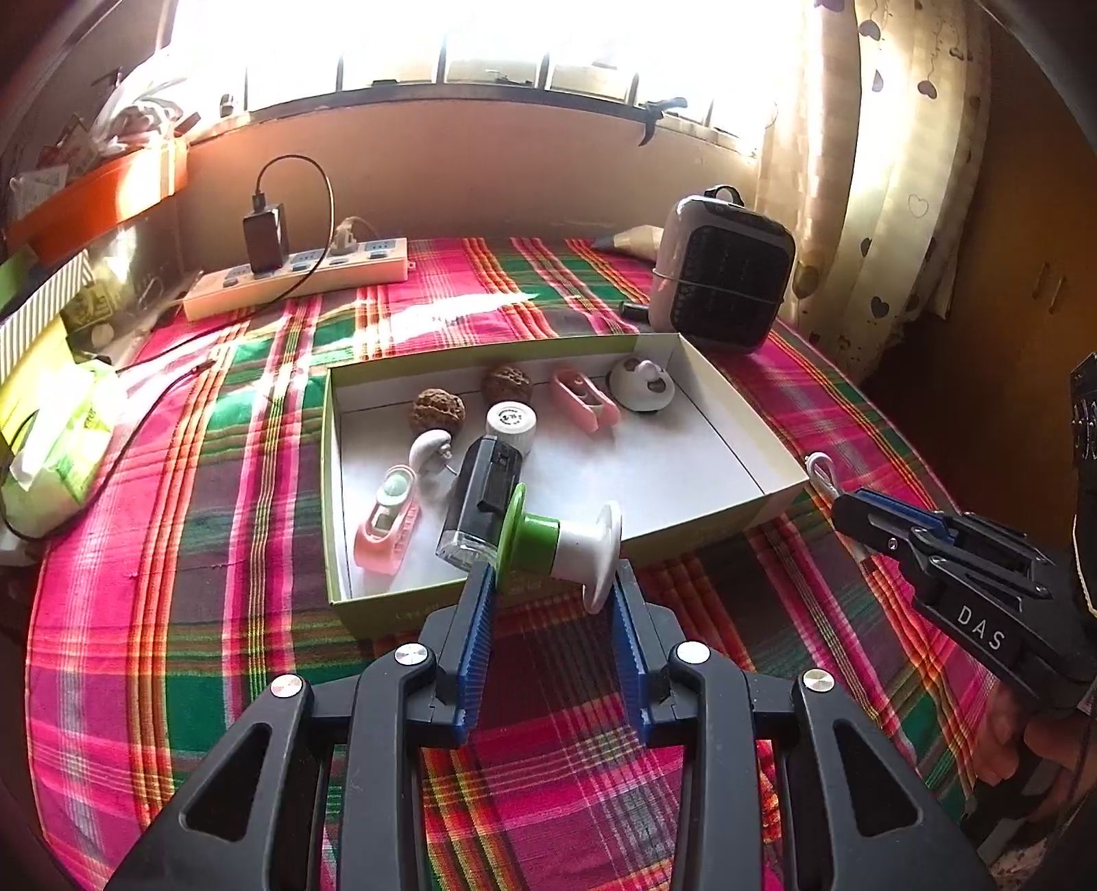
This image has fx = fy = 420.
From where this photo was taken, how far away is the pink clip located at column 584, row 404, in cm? approx. 24.4cm
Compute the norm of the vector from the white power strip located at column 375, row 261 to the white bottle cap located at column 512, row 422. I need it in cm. approx. 26.4cm
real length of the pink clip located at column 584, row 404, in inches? approx. 1.9in
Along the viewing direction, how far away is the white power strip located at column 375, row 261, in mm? approx. 351mm
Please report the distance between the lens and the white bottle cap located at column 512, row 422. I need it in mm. approx. 222mm
